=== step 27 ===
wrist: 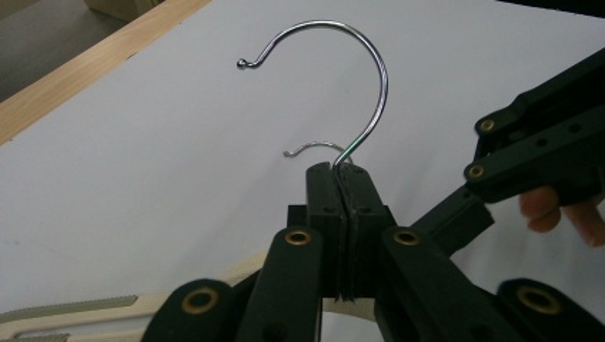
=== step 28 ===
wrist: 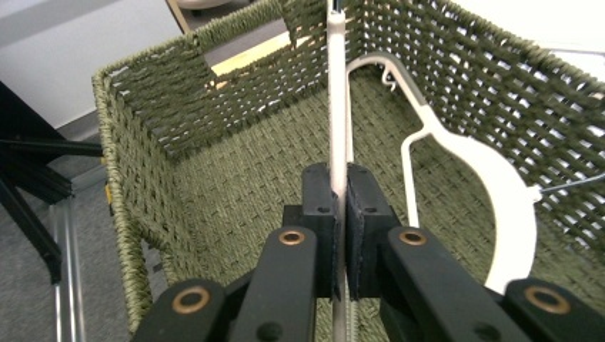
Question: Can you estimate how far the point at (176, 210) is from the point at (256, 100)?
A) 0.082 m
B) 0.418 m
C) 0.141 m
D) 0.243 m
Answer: C) 0.141 m

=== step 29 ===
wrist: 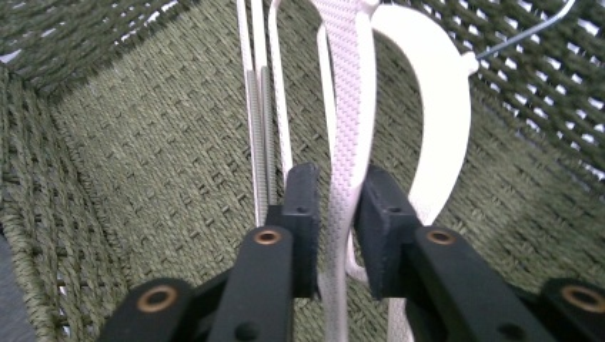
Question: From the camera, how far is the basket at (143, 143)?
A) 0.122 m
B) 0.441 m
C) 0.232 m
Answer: C) 0.232 m

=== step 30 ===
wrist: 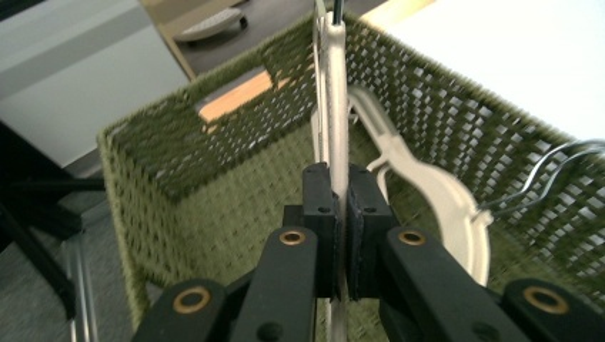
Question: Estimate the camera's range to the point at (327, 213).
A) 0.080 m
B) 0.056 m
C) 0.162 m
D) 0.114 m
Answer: A) 0.080 m

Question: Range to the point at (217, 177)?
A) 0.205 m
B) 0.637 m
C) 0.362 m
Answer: C) 0.362 m

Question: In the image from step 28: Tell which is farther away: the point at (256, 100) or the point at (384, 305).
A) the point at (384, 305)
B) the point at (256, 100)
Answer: B) the point at (256, 100)

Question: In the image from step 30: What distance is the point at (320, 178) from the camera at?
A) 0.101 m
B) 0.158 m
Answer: A) 0.101 m

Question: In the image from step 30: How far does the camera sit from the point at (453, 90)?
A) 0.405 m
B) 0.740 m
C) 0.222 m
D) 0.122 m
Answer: C) 0.222 m

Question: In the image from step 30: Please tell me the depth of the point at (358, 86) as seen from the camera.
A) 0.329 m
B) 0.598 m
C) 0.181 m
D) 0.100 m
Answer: A) 0.329 m

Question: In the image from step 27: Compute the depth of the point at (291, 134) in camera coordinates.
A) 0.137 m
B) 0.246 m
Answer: B) 0.246 m

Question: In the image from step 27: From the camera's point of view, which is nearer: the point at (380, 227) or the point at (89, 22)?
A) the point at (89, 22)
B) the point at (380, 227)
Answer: B) the point at (380, 227)

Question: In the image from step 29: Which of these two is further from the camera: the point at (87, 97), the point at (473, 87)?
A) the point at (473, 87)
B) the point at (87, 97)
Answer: B) the point at (87, 97)

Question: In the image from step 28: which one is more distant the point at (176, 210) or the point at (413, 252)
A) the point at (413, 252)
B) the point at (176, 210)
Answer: B) the point at (176, 210)

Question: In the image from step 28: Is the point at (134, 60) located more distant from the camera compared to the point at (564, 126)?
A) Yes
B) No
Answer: A) Yes

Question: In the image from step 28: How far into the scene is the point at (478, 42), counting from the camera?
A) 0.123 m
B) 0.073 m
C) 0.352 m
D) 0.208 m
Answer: D) 0.208 m

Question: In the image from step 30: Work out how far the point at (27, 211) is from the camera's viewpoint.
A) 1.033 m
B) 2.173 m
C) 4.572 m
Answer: A) 1.033 m

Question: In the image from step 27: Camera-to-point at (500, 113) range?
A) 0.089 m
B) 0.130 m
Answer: B) 0.130 m

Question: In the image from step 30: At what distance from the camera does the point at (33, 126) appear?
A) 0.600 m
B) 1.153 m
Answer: B) 1.153 m

